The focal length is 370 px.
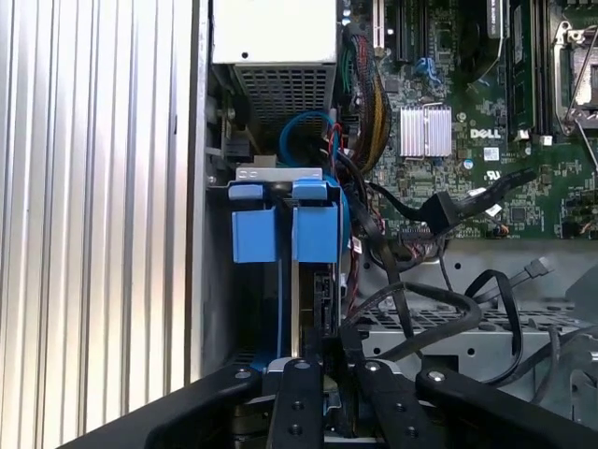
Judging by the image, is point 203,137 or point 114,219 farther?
point 114,219

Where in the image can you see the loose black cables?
(475, 312)

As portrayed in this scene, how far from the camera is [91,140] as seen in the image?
0.357 m

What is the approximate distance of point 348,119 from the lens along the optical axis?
31.8 centimetres

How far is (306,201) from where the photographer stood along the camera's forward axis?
181mm

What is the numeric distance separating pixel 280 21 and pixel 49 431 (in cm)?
40.5

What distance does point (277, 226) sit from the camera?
19.2 cm

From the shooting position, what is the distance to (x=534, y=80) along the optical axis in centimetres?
30.3

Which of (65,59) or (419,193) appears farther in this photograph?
(65,59)

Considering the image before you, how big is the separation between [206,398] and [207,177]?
0.120m

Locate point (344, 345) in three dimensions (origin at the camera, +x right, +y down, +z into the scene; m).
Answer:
(0.017, 0.044, 0.140)

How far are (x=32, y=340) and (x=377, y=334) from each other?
1.075 feet

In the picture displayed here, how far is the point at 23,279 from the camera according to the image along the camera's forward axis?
0.352 m

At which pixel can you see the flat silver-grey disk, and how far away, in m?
(313, 290), 0.185 m

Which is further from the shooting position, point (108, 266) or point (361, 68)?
point (108, 266)

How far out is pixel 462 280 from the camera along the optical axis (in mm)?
329

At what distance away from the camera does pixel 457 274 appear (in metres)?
0.330

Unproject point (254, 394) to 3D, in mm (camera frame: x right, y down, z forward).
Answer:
(-13, 46, 103)

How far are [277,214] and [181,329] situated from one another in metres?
0.210
